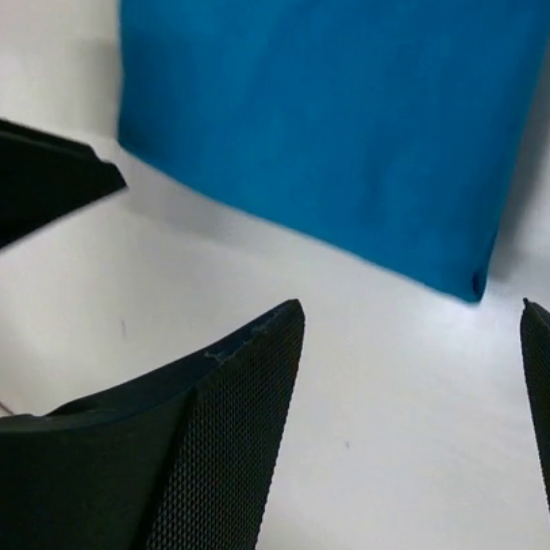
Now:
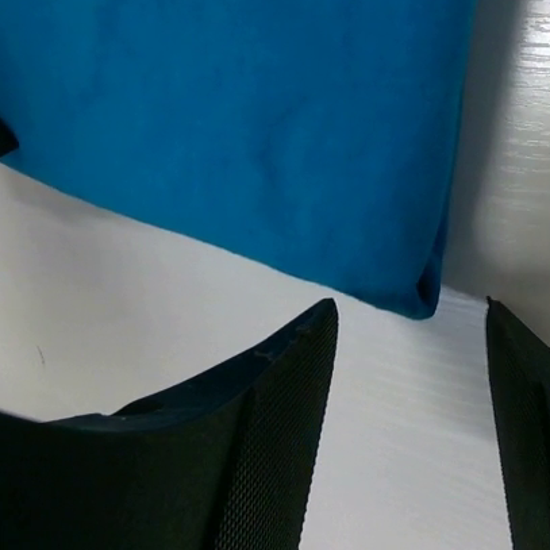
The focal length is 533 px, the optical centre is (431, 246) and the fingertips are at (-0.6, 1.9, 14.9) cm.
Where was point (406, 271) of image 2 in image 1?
[467, 263]
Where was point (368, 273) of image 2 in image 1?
[436, 266]
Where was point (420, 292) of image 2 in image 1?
[473, 283]
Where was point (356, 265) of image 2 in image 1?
[427, 260]
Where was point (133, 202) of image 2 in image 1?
[253, 199]
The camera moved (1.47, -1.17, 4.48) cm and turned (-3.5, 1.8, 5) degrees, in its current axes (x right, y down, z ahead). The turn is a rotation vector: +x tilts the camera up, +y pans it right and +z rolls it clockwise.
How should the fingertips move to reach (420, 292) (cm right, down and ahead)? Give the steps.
In image 1: (473, 283)
Lens distortion: small
With the camera's turn undone = (473, 283) rotated by (3.5, -1.8, -5) degrees = (458, 247)
Shift in y = 247 - 292 = -45 px
Pixels from centre = 247 - 246 = 1 px
Depth = (focal length * move down - pixels from centre * move ahead) / shift = (533 * (-1.17) - 1 * 4.48) / (-45) = (-623.61 - 4.48) / (-45) = -628.09 / (-45) = 14.0 cm
Right of the camera = (x - centre x) * depth / focal length = (420 - 431) * 14.0 / 533 = -0.3 cm
Down from the camera = (y - centre y) * depth / focal length = (292 - 246) * 14.0 / 533 = 1.2 cm
Offset = (right, down, depth) - fingertips = (-0.3, 1.2, 14.0) - (-0.6, 1.9, 14.9) = (0.3, -0.7, -0.9) cm
Between the fingers? maybe
